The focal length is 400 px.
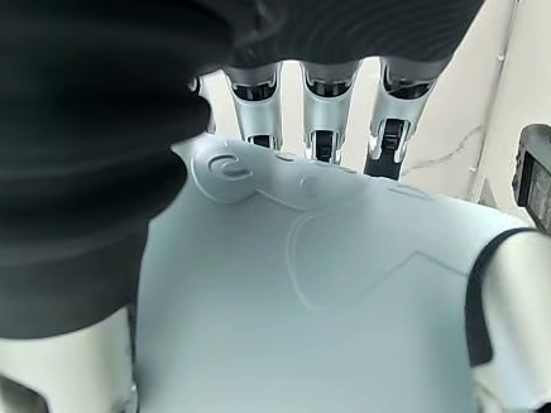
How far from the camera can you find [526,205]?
44.1cm

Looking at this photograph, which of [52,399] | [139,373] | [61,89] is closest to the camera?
[61,89]

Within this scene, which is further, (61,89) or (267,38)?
(267,38)

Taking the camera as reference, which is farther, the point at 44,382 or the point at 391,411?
the point at 391,411

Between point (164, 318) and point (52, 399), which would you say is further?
point (164, 318)

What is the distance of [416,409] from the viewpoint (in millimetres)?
94

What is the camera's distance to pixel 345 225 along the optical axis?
3.71 inches

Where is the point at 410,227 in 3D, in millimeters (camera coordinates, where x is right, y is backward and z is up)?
(33, -95, -5)

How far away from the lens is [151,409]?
87mm

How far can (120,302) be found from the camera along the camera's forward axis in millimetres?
67

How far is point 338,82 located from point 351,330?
6.8cm

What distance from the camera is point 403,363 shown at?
9.5 centimetres

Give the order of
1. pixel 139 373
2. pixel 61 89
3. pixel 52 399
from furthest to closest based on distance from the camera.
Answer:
1. pixel 139 373
2. pixel 52 399
3. pixel 61 89

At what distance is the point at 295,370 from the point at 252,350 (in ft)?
0.037

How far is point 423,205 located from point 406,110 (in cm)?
4.5

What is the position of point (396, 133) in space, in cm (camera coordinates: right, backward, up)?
(4.5, -14.9, 2.7)

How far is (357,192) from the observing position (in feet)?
0.326

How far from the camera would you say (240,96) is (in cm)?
13.6

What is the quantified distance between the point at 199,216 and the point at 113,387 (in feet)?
0.124

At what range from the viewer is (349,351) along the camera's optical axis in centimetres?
9.4

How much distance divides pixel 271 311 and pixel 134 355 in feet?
0.098

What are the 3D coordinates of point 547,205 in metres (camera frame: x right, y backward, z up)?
(0.265, -0.384, 0.001)

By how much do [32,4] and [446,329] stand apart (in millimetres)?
99
